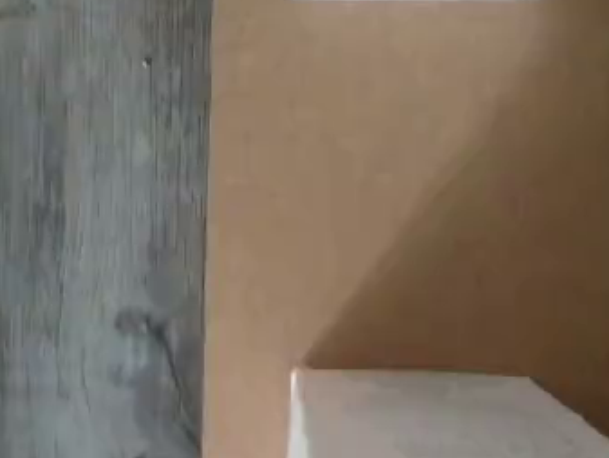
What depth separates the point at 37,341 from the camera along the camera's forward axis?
1.190 feet

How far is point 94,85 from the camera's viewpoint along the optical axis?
14.10 inches

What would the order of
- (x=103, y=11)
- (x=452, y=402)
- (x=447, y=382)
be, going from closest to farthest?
(x=452, y=402) < (x=447, y=382) < (x=103, y=11)

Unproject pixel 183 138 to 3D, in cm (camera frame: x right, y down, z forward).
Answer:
(-4.0, -3.0, 36.1)

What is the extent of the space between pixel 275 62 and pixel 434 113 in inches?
1.73

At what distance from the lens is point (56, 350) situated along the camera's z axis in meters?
0.363

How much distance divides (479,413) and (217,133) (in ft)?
0.342

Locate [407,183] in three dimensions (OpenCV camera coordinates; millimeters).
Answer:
(28, -12, 292)

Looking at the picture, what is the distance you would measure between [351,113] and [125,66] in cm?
10.0

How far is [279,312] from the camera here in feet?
0.965

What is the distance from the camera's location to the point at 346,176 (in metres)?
0.292

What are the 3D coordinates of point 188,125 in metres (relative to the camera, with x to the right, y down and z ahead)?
(-0.038, -0.034, 0.361)

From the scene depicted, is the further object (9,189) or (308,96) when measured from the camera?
(9,189)

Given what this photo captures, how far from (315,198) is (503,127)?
5.3 centimetres

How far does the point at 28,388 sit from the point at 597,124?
0.663 ft

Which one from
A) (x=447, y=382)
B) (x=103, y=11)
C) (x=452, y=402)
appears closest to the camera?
(x=452, y=402)

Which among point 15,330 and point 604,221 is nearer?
point 604,221

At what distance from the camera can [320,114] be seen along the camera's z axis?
291 millimetres

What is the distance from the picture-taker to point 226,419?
0.296 meters

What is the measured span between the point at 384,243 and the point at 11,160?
136mm

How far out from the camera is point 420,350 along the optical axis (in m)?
0.295

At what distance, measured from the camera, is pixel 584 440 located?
218 millimetres

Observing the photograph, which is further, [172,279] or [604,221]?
[172,279]
